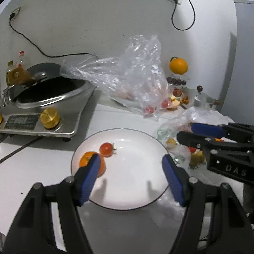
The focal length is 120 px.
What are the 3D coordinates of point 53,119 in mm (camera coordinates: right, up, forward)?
(-134, 14, 187)

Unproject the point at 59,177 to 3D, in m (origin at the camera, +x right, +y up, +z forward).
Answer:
(-0.127, -0.096, 0.186)

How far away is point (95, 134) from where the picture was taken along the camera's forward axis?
0.248m

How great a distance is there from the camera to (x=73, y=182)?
0.073 metres

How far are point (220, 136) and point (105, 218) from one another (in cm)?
20.6

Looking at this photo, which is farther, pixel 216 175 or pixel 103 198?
pixel 216 175

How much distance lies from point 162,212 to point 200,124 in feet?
0.487

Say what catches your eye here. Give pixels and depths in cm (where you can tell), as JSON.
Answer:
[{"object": "crumpled clear bag", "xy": [131, 78]}, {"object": "white plate", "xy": [131, 191], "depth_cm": 17.3}, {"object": "wok", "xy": [50, 69], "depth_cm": 32.9}, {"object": "chopstick", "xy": [16, 151]}, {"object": "small tomato", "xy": [107, 149], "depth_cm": 21.9}]

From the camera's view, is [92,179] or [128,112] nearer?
[92,179]

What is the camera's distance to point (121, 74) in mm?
320

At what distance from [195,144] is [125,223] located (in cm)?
14.7

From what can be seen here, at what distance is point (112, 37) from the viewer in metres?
0.483

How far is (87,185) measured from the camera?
0.081m

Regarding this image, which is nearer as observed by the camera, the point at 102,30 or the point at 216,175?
the point at 216,175

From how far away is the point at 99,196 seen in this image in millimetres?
155

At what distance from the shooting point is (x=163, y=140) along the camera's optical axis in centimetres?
26.2

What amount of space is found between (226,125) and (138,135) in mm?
178

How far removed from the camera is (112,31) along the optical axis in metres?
0.465
